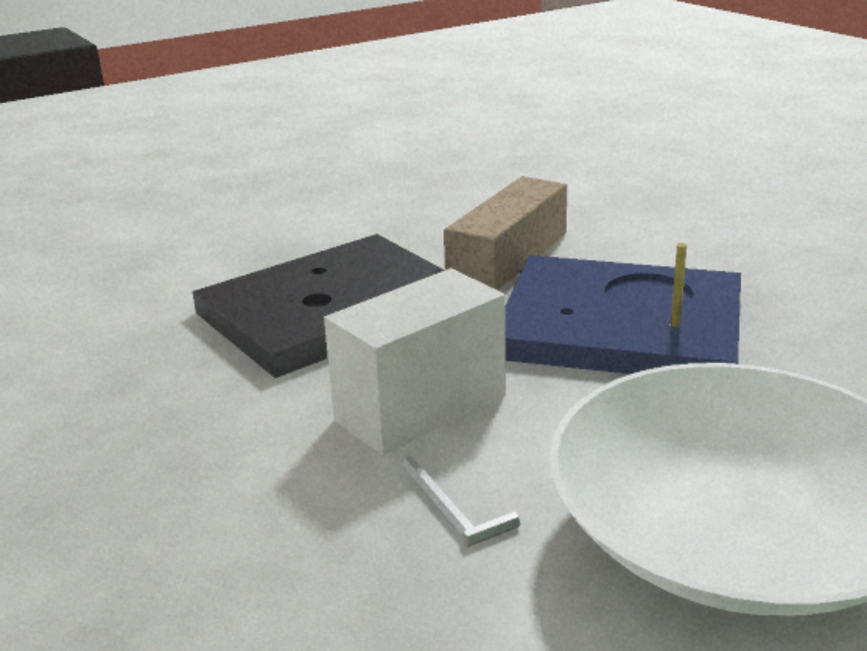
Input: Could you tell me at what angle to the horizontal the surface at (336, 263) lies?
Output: Approximately 0°.
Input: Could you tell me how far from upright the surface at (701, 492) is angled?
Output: Approximately 90°.
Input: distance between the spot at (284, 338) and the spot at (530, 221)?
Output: Approximately 173 millimetres.
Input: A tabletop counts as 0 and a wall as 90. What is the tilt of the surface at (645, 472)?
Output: Approximately 29°.
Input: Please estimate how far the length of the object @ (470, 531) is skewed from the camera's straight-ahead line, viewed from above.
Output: Approximately 26°.
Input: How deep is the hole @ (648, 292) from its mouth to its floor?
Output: Approximately 4 millimetres.
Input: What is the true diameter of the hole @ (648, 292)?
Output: Approximately 48 millimetres.
